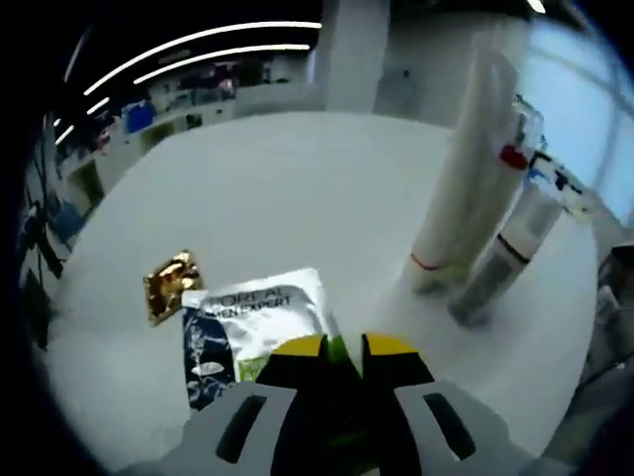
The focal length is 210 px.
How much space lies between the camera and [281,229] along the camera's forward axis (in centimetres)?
21.4

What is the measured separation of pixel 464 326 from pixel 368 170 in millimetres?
288

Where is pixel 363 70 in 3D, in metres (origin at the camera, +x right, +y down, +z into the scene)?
(0.324, -2.169, 1.965)

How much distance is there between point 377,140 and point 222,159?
39.3cm

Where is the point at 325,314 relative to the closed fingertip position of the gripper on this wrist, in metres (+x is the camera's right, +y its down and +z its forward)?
(-0.006, 0.001, 0.021)

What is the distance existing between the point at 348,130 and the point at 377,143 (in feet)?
0.462

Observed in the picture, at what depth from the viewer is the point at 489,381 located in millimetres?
105

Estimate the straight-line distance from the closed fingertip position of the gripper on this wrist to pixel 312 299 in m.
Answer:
0.036

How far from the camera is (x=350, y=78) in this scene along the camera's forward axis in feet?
6.581

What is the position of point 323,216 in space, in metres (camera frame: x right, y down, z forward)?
(-0.015, -0.030, 0.235)

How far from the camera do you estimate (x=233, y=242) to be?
0.634ft

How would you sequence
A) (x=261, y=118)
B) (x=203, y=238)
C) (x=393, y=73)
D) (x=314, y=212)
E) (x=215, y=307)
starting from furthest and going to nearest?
(x=393, y=73) → (x=261, y=118) → (x=314, y=212) → (x=203, y=238) → (x=215, y=307)

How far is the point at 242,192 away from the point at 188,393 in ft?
0.809

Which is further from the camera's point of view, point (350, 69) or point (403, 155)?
point (350, 69)

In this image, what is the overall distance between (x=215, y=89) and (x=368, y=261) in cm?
386.2

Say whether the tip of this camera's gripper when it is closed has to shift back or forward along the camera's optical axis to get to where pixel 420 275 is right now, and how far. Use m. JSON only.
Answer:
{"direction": "forward", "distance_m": 0.029}

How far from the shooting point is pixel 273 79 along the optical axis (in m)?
3.802

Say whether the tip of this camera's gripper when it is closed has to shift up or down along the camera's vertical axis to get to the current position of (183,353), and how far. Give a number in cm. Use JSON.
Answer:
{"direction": "down", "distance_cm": 2.9}

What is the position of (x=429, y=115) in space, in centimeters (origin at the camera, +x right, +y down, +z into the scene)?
(118.4, -164.7, 214.7)

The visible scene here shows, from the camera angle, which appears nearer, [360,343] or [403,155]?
[360,343]

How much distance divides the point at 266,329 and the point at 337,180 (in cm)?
23.5

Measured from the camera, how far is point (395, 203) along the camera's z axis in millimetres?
271

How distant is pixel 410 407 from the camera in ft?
0.151

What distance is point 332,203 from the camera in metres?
0.256

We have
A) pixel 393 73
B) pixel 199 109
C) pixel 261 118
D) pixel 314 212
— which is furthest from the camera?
pixel 393 73

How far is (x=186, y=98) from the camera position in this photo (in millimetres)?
2418
